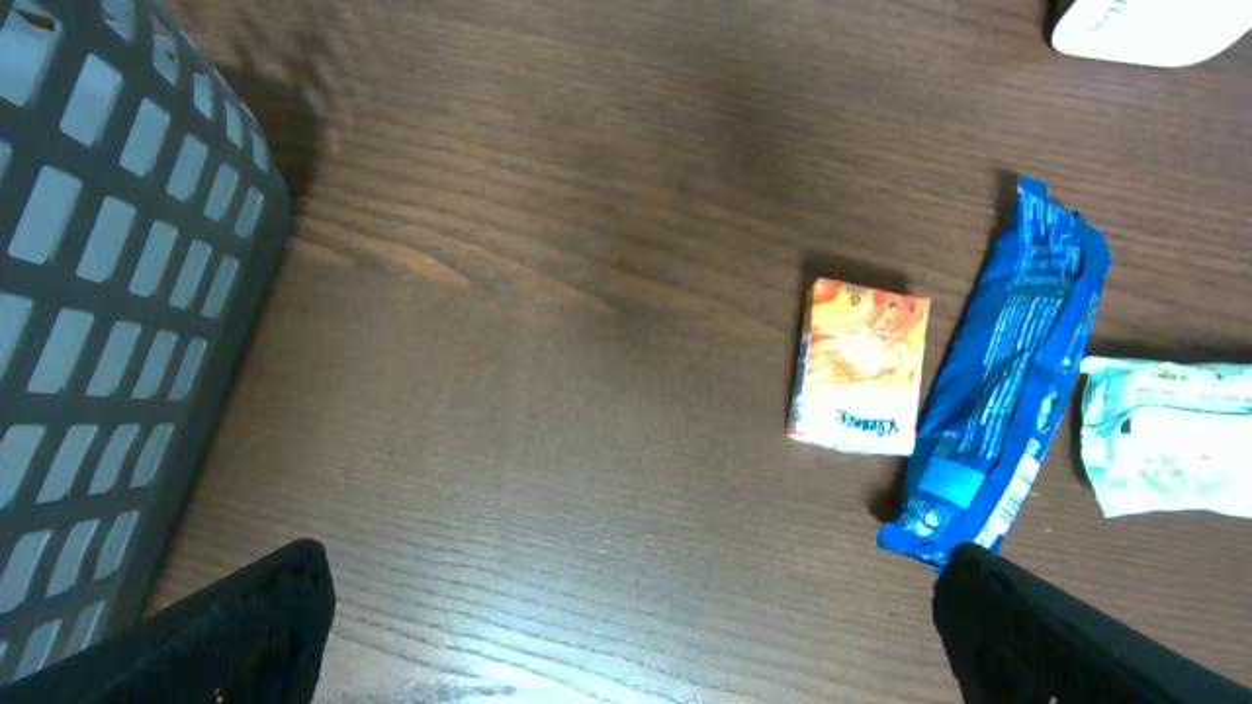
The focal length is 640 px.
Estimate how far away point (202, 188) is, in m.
0.239
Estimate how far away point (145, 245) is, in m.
0.217
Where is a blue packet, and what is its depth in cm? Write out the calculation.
Location: (1006, 380)
Edge pixels: (929, 563), (1077, 213)
Size in the image = sqrt((1077 - 929)^2 + (563 - 213)^2) = 380 px
True size ≈ 17.9 cm
Distance = focal length * true size / size in the image = 640 * 17.9 / 380 = 30.1 cm
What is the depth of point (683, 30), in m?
0.346
